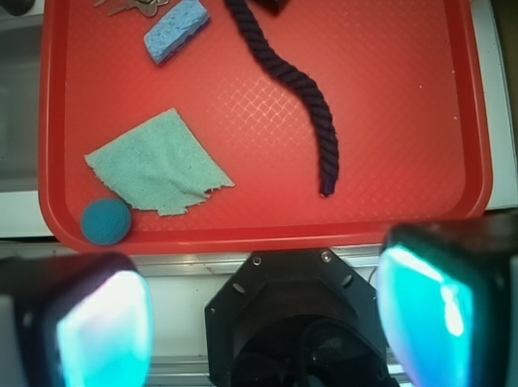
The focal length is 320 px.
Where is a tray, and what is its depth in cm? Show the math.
Pixel: (375, 22)
Edge pixels: (41, 101), (479, 78)
Span in pixels = sqrt((479 - 41)^2 + (101 - 78)^2) = 439 px
True span ≈ 41.1 cm
Depth = focal length * true span / span in pixels = 320 * 41.1 / 439 = 30.0 cm
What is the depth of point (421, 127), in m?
0.302
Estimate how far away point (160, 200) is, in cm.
29.0
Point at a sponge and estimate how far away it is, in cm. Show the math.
Pixel: (188, 17)
Edge pixels: (150, 54), (201, 3)
Span in pixels = sqrt((201 - 150)^2 + (54 - 3)^2) = 72 px
True span ≈ 6.8 cm
Depth = focal length * true span / span in pixels = 320 * 6.8 / 72 = 30.2 cm
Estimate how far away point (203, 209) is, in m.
0.293
